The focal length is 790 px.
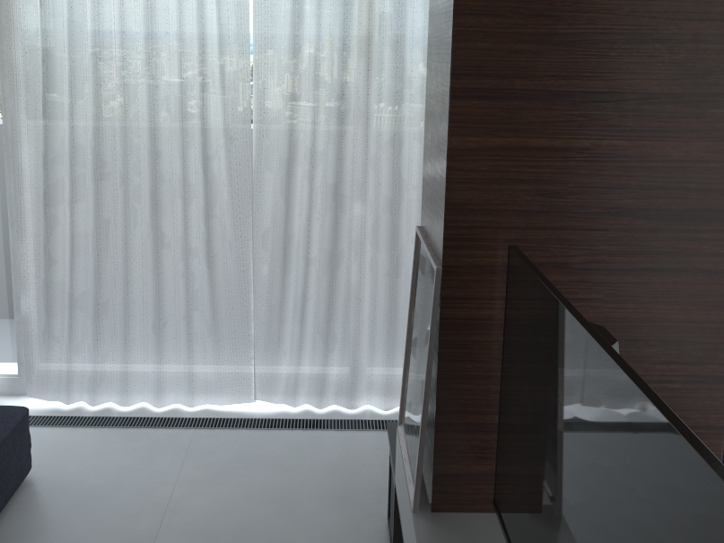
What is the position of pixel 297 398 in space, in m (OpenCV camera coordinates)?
(-0.32, 0.62, 3.97)

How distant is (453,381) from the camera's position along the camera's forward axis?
2.16 m

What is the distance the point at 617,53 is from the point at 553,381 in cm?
87

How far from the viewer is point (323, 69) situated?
3569 mm

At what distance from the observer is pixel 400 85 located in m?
3.54

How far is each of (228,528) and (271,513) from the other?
0.18 m

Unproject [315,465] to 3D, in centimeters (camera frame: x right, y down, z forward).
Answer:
(-20, 83, 349)

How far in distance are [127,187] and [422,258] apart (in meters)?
1.80

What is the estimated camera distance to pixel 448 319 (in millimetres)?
2111

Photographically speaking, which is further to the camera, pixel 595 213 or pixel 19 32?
pixel 19 32

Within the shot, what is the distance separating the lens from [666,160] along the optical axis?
202 cm

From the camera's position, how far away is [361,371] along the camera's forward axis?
3.95 m

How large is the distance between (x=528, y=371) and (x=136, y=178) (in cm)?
246

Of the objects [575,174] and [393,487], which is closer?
[575,174]

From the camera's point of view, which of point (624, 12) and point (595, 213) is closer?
point (624, 12)

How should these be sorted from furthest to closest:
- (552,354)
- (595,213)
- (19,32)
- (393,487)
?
(19,32) > (393,487) > (595,213) > (552,354)

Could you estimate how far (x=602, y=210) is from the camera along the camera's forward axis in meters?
2.05

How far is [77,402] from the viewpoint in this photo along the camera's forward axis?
4002mm

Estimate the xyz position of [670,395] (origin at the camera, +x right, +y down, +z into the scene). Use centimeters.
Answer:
(83, 33, 219)

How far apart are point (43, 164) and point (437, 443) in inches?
92.9

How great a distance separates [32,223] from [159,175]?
26.2 inches

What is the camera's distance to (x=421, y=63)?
357cm

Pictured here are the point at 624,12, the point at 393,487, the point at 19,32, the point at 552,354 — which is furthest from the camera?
the point at 19,32
